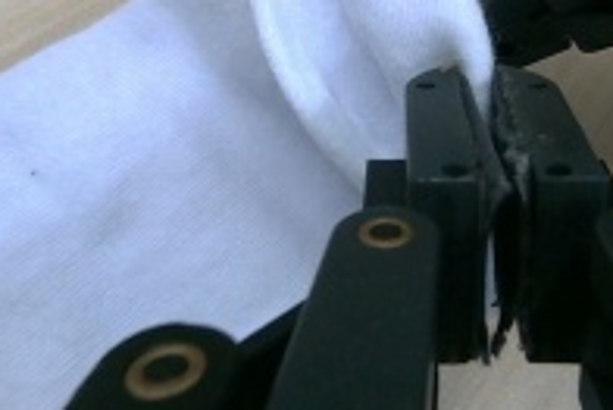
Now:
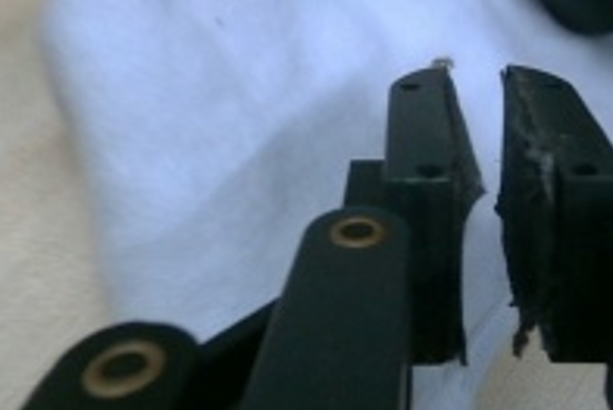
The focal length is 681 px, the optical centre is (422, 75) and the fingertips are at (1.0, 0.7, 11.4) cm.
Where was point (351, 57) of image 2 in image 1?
[187, 180]
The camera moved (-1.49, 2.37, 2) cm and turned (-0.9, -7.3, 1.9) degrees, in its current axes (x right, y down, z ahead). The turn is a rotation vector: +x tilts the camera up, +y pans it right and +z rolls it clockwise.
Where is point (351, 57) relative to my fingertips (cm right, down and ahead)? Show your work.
Same point in image 1: (187, 180)
Lens distortion: small
Without the rotation = (187, 180) rotated by (0.9, 7.3, -1.9) degrees = (284, 172)
Disparity in y = 172 − 57 = 115 px
Pixels from centre = 172 − 75 = 97 px
Depth = (focal length × move down − pixels from centre × move ahead) ÷ disparity = (681 × 2.37 − 97 × 2) ÷ 115 = (1613.97 − 194) ÷ 115 = 1419.97 ÷ 115 = 12.3 cm
Right of the camera = (x − centre x) × depth ÷ focal length = (351 − 422) × 12.3 ÷ 681 = -1.3 cm
Down from the camera = (y − centre y) × depth ÷ focal length = (57 − 75) × 12.3 ÷ 681 = -0.3 cm
Offset = (right, down, depth) − fingertips = (-1.3, -0.3, 12.3) − (1.0, 0.7, 11.4) = (-2.3, -1.0, 0.9) cm
If I closed now, would that point be between the fingertips? maybe
